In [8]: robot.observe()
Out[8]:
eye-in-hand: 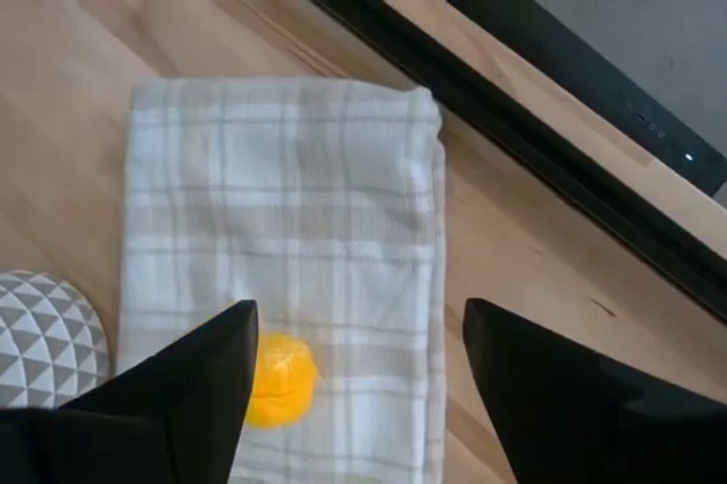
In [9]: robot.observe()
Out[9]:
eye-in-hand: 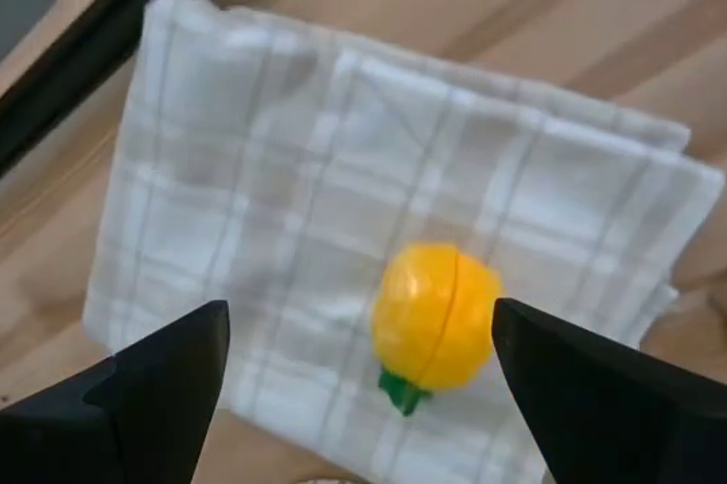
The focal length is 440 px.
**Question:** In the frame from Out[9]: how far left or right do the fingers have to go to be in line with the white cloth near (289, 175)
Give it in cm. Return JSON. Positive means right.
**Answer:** {"right_cm": -2.7}

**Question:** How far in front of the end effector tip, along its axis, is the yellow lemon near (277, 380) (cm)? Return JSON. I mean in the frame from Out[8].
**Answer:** {"estimate_cm": 7.9}

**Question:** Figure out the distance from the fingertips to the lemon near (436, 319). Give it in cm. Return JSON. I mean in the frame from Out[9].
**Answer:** {"estimate_cm": 4.7}

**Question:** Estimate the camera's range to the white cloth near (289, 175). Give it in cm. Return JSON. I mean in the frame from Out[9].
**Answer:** {"estimate_cm": 19.3}

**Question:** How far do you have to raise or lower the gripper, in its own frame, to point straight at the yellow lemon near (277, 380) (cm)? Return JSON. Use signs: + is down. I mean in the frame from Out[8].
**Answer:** {"down_cm": 8.1}

